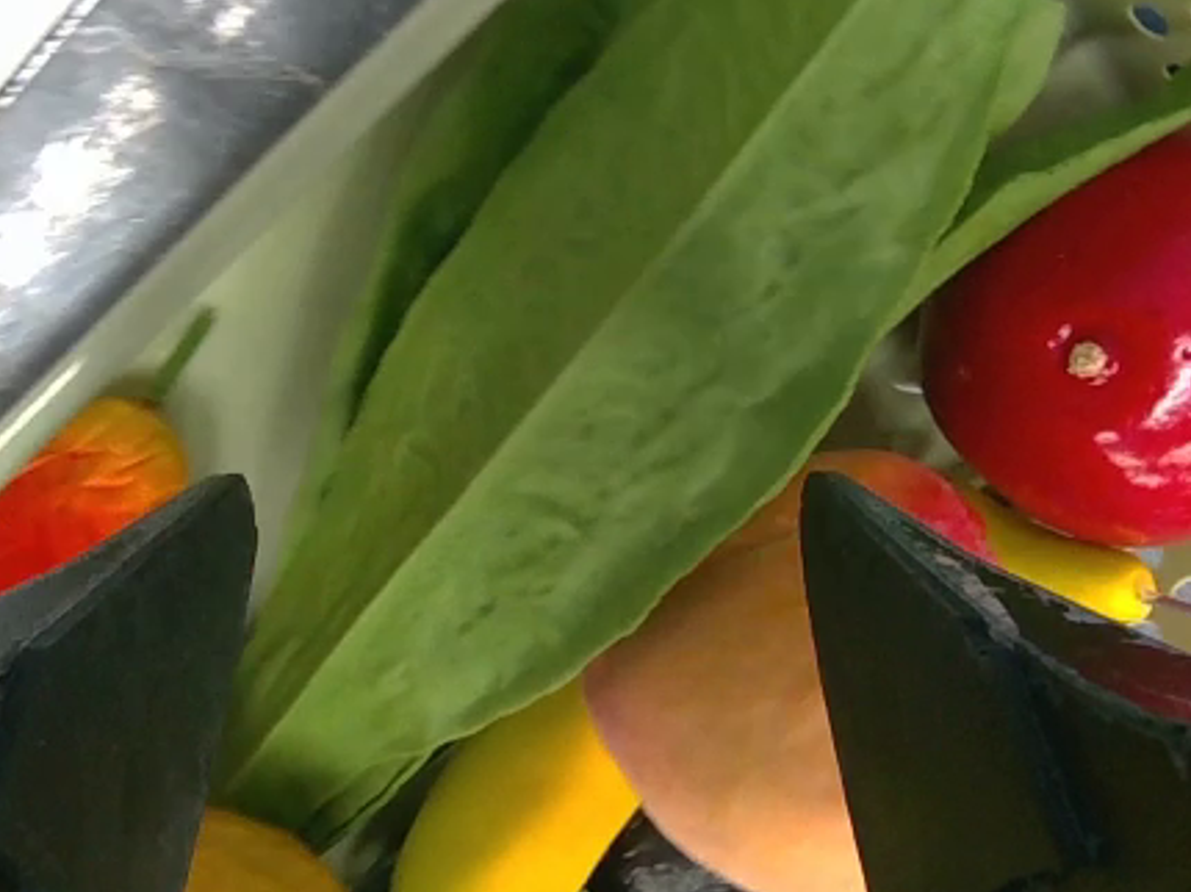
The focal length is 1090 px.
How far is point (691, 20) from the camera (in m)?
0.16
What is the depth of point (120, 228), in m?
0.20
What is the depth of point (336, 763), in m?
0.20
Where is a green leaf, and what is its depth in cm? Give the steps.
Position in the image: (635, 344)
Opposite edges: (544, 125), (867, 350)
Apparent span = sqrt((867 - 544)^2 + (350 - 125)^2) = 394 px
Actual span: about 6.1 cm
Depth = focal length * actual span / apparent span = 1090 * 6.1 / 394 = 16.9 cm
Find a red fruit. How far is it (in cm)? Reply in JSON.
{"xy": [1150, 367], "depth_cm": 17.1}
